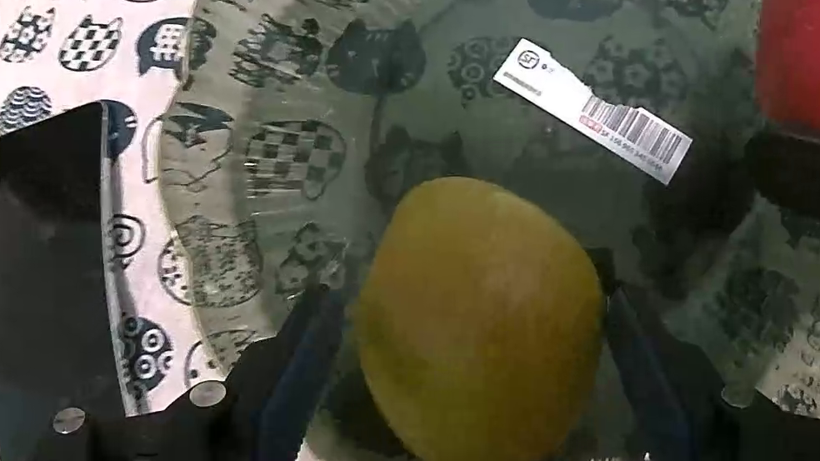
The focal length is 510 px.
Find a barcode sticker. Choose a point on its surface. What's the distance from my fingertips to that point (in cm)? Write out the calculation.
Where the fingertips would meet: pixel (470, 293), depth: about 13.1 cm
Barcode sticker: pixel (592, 111), depth: about 18.4 cm
Ahead = object depth - fingertip depth = 18.4 - 13.1 = 5.3 cm
Right of the fingertips: about 4.5 cm
Down from the fingertips: about -5.3 cm
Straight-line distance = sqrt(ahead^2 + right^2 + down^2) = sqrt(5.3^2 + 4.5^2 + (-5.3)^2) = 8.7 cm
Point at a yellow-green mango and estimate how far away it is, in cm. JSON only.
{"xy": [479, 323], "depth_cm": 10.6}
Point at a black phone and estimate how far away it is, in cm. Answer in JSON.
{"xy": [46, 265], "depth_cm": 14.6}
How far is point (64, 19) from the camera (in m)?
0.20
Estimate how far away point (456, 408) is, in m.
0.10
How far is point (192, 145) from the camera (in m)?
0.18
